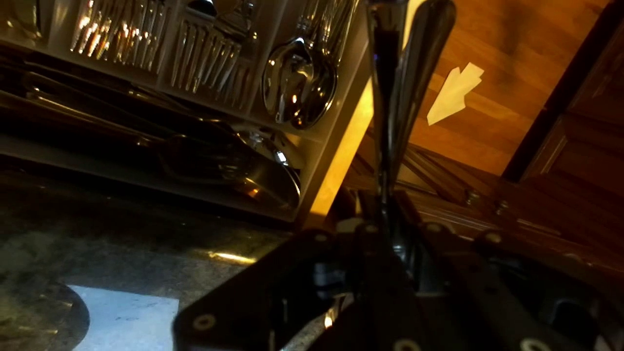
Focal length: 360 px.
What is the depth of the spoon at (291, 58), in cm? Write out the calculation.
True span ≈ 3.5 cm
Endpoints: (273, 51), (313, 67)
Span in pixels = √((313 − 273)² + (67 − 51)²) = 43 px
Depth = focal length × true span ÷ span in pixels = 360 × 3.5 ÷ 43 = 29.3 cm
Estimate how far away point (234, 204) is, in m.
0.307
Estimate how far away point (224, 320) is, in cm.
8.5
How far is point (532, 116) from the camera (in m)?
1.297
